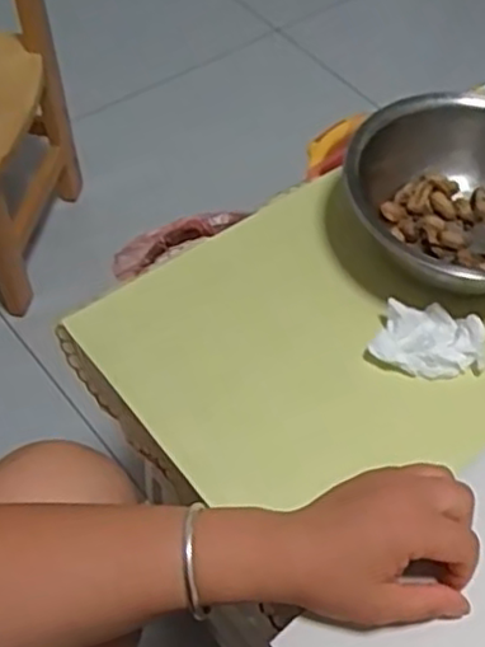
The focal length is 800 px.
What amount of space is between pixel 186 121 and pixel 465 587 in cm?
114.4

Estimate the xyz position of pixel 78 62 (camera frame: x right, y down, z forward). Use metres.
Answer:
(-0.280, -0.443, 1.413)

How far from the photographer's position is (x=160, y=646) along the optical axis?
0.915m

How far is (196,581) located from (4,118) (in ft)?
2.470

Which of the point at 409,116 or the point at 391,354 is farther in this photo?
the point at 409,116

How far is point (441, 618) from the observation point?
45.6 centimetres

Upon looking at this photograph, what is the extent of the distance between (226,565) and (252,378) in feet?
0.599

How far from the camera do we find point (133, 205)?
4.400 ft

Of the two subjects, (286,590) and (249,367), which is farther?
(249,367)

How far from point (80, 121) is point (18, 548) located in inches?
43.39

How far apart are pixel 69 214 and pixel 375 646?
1006 mm

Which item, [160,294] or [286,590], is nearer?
[286,590]

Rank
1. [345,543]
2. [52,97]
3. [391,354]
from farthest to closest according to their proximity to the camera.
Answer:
[52,97]
[391,354]
[345,543]

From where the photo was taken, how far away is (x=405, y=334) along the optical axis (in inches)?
22.81

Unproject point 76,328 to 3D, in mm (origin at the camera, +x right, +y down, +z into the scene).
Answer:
(-118, 5, 576)

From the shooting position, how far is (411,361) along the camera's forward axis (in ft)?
1.846

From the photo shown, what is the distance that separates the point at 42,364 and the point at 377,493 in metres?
0.871

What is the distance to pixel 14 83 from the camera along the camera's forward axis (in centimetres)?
102.4

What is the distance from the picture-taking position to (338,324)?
2.000 ft

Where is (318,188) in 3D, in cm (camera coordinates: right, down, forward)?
(6.3, -11.0, 66.5)

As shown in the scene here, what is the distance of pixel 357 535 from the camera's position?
0.430m

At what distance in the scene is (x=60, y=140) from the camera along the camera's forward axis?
1232mm

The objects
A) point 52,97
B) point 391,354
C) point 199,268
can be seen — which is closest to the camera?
point 391,354
